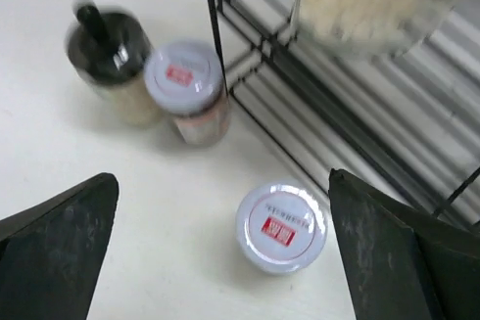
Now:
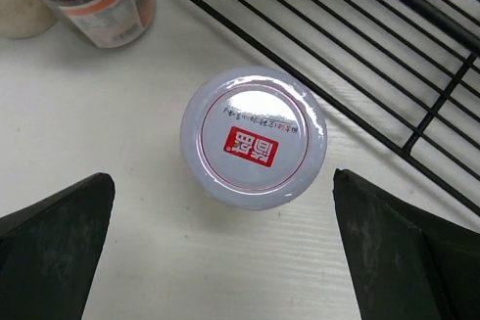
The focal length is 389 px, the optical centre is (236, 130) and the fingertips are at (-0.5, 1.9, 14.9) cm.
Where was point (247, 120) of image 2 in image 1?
[278, 214]
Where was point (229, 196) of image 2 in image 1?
[259, 261]
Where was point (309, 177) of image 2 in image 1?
[311, 257]
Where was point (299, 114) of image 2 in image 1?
[311, 216]
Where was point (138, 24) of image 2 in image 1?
[216, 134]
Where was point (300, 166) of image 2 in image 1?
[307, 249]
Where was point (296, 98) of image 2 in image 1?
[311, 206]
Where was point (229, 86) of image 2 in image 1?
[272, 191]
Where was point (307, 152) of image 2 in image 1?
[312, 240]
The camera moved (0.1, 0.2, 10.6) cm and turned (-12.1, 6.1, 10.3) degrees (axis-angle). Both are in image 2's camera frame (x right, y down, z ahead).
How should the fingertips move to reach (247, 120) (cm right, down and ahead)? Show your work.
Match in image 1: (278, 214)
Lens distortion: small
With the camera's turn undone = (278, 214) rotated by (12.1, -6.1, -10.3) degrees = (243, 126)
Disparity in y = 126 − 120 = 6 px, too small to triangulate
Estimated depth ≈ 16.0 cm
Right of the camera = (x − centre x) × depth ÷ focal length = (247 − 236) × 16.0 ÷ 389 = 0.5 cm
Down from the camera = (y − centre y) × depth ÷ focal length = (120 − 130) × 16.0 ÷ 389 = -0.4 cm
From the fingertips = (right, down, depth) − fingertips = (0.5, -0.4, 16.0) − (-0.5, 1.9, 14.9) = (1.0, -2.3, 1.1) cm
Would the fingertips close on that exact spot? no
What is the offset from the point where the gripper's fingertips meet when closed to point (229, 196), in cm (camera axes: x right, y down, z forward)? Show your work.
Match in image 1: (259, 261)
Lens distortion: small, but the point shifts too little to triangulate reliably
Estimated depth ≈ 15.8 cm
Right of the camera = (x − centre x) × depth ÷ focal length = (229 − 236) × 15.8 ÷ 389 = -0.3 cm
Down from the camera = (y − centre y) × depth ÷ focal length = (196 − 130) × 15.8 ÷ 389 = 2.7 cm
From the fingertips = (right, down, depth) − fingertips = (-0.3, 2.7, 15.8) − (-0.5, 1.9, 14.9) = (0.2, 0.8, 0.9) cm
Would the fingertips close on that exact spot? maybe
